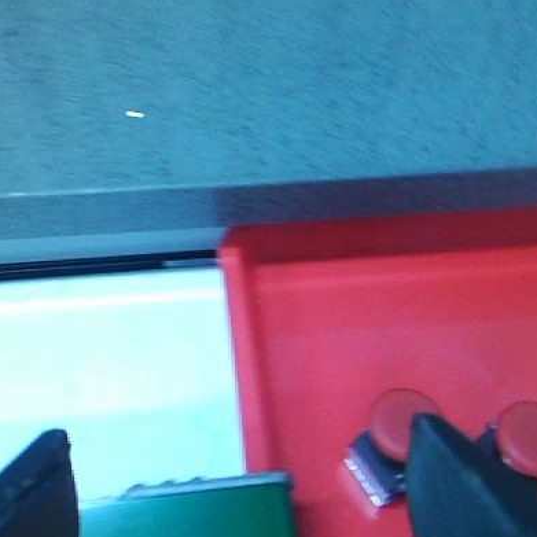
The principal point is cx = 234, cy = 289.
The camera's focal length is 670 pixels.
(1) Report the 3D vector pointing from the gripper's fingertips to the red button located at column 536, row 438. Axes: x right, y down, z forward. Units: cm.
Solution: [14.2, 4.0, 21.1]
